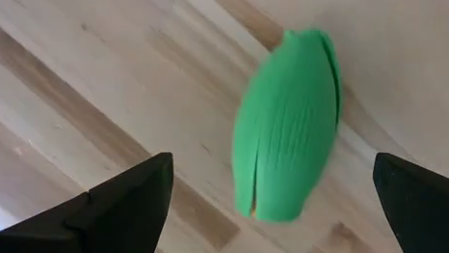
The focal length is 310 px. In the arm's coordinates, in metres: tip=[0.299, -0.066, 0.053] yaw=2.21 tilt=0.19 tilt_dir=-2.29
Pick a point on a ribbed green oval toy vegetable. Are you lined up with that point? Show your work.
Ribbed green oval toy vegetable: at (290, 108)
Going straight down, the gripper lands at: (278, 144)
Error right in the picture ≈ 0.006 m
Error up in the picture ≈ 0.016 m
Picture right, in the arm's axes = (cos(yaw), sin(yaw)) = (cos(2.21), sin(2.21)) = (-0.597, 0.803)
Picture up, in the arm's axes = (-sin(yaw), cos(yaw)) = (-0.803, -0.597)
Move = error right · picture right + error up · picture up = 0.006 · (-0.597, 0.803) + 0.016 · (-0.803, -0.597) = (-0.016, -0.005) m
New position = tip + move = (0.299, -0.066) + (-0.016, -0.005) = (0.283, -0.071) m
Distance to move = √((-0.016)² + (-0.005)²) = 0.017 m
Lined up (within 0.02 m)? 0.017 < 0.02, so yes
